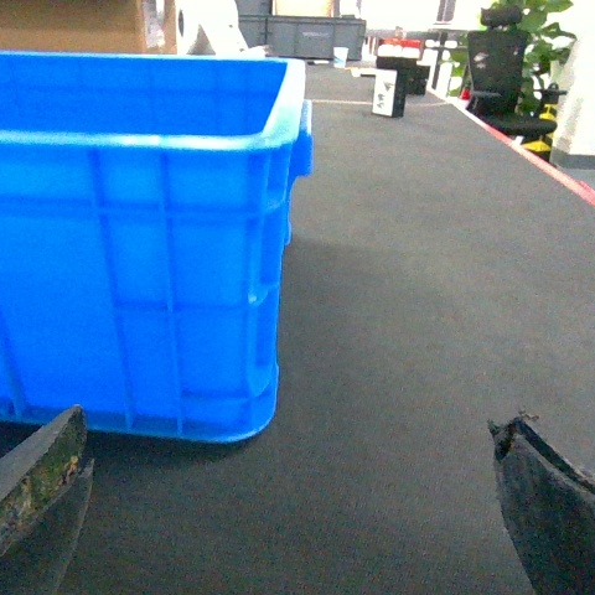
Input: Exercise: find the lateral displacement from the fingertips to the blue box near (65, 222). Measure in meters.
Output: Maybe 0.089 m left.
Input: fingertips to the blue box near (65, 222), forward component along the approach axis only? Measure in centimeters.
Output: Something like 12.5 cm.
